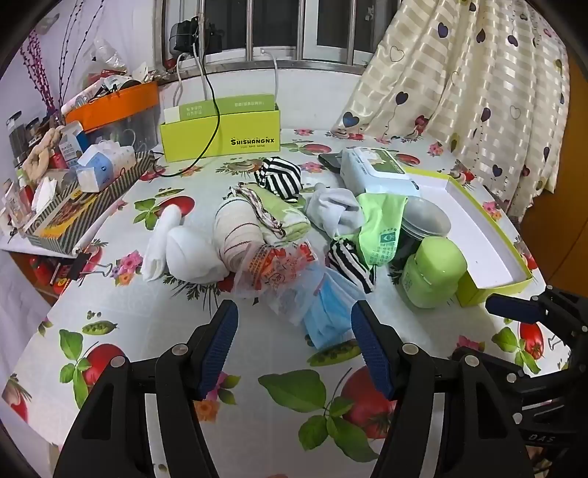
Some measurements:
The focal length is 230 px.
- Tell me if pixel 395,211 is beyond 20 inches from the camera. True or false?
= False
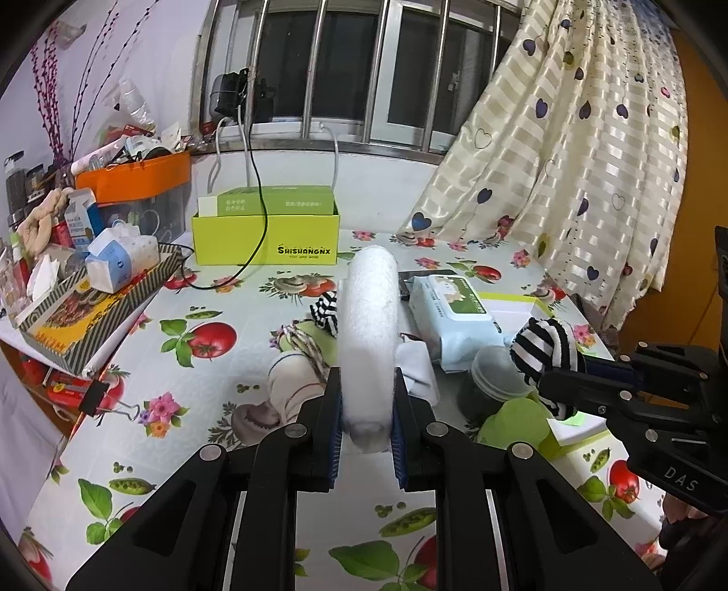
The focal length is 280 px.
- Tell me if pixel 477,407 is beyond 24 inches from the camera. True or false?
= False
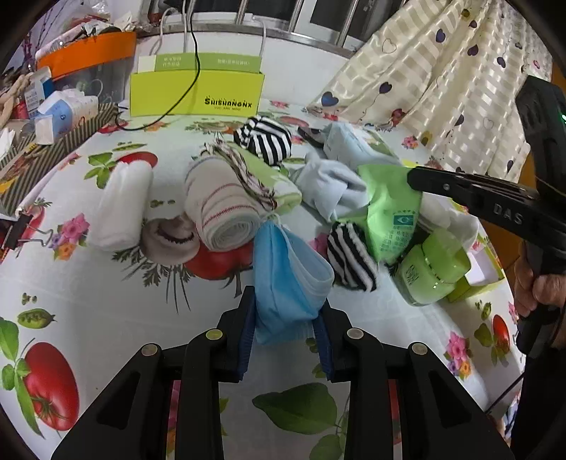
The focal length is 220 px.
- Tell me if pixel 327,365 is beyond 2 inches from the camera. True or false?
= True
